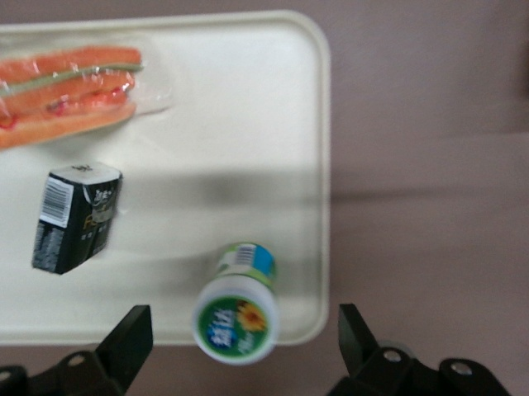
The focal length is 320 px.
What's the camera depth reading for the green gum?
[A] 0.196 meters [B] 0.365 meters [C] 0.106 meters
[A]
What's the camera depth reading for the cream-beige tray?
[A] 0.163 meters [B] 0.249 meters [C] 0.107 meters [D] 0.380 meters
[B]
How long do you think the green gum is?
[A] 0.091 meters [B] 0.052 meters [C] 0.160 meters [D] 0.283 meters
[A]
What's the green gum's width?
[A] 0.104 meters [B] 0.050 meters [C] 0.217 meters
[B]
